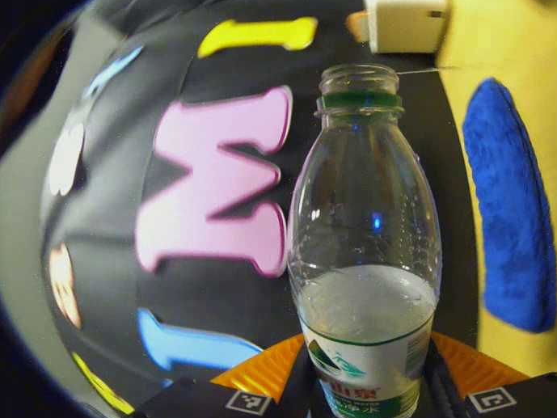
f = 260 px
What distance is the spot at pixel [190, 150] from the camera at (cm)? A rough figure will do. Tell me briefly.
Around 45 centimeters.
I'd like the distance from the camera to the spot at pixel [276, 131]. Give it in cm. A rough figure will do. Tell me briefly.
Depth: 42 centimeters.
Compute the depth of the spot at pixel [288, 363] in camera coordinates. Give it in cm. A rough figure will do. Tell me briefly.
The depth is 10 centimeters.
